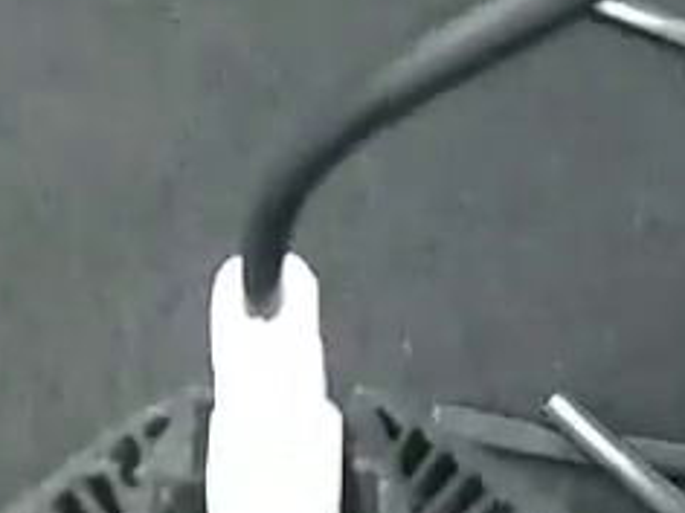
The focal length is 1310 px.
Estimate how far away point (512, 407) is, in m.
0.20
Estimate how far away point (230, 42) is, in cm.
23.5
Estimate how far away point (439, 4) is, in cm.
23.2
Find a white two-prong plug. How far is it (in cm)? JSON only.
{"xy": [277, 485], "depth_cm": 12.0}
